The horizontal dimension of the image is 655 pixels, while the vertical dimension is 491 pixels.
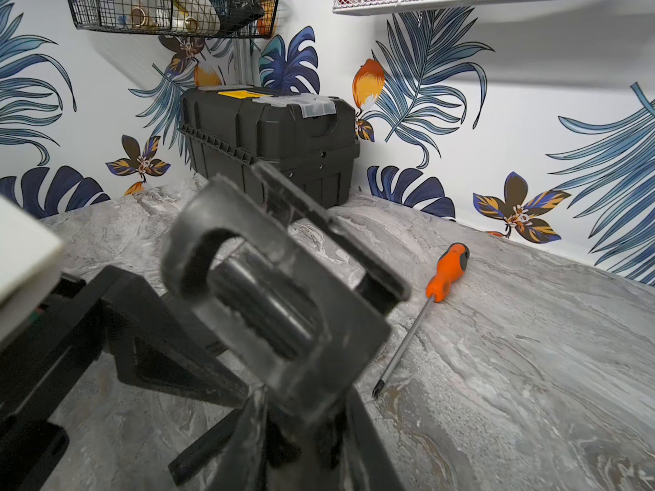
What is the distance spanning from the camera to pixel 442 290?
380 millimetres

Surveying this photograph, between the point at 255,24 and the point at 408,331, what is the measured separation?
724 millimetres

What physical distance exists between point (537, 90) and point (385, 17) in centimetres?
28.2

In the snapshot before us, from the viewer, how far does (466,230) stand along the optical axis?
1.809ft

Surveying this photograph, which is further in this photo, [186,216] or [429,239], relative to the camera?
[429,239]

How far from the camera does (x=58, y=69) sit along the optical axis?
51.9 centimetres

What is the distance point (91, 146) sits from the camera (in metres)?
0.600

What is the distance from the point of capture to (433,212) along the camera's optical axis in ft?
2.085

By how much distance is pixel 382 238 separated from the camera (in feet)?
1.686

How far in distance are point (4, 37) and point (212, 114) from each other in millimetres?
342

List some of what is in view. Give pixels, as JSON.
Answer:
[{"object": "U-shaped holder", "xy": [277, 297]}]

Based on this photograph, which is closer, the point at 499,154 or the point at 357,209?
the point at 499,154

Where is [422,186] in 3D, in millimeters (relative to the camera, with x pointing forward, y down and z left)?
(627, -113, -190)

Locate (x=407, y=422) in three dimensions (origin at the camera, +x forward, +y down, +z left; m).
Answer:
(0.260, 0.136, -0.065)

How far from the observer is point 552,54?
429 mm

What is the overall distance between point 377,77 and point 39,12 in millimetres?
611

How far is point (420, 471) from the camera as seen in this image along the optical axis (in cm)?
23.2

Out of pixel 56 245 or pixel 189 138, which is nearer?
pixel 56 245
